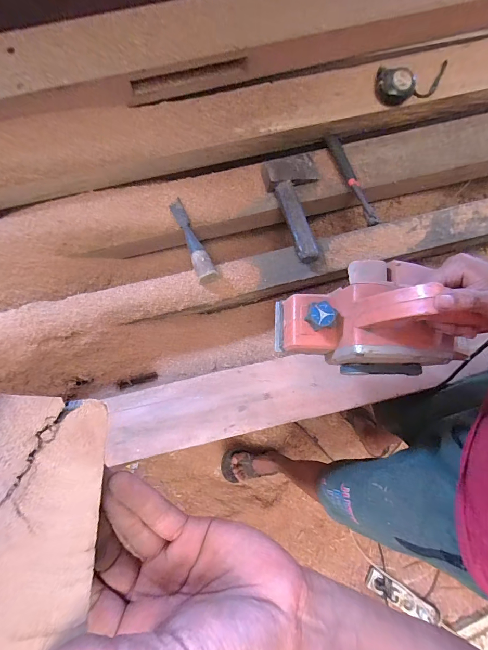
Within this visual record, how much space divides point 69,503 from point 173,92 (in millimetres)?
711

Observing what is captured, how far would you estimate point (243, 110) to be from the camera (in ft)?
2.069

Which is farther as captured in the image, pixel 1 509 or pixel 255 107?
pixel 255 107

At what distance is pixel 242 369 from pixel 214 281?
7.24 inches

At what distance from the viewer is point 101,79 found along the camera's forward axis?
552mm

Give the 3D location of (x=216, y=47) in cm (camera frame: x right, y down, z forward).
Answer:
(-4.7, -48.0, 54.6)

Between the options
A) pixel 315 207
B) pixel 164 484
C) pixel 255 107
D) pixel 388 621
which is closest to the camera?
pixel 388 621

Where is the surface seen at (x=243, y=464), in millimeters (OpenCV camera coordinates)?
(-1, 485, 1099)

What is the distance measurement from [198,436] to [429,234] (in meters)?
0.613

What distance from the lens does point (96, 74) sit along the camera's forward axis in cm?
55.0

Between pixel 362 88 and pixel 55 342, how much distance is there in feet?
2.623

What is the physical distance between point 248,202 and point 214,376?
376mm

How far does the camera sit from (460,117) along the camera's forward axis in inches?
29.23

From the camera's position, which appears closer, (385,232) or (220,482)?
(385,232)

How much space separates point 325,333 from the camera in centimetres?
40.2

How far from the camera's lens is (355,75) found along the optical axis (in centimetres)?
65.4

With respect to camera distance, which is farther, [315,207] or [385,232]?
[315,207]

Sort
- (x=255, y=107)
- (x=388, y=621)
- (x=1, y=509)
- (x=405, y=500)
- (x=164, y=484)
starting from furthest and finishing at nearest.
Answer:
(x=164, y=484)
(x=255, y=107)
(x=405, y=500)
(x=388, y=621)
(x=1, y=509)

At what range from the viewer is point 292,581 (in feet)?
0.588

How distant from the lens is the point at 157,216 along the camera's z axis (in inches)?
25.95

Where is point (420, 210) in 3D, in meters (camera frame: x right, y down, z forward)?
(0.467, -0.303, 0.834)

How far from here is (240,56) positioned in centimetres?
57.1

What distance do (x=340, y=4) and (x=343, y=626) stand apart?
2.728ft
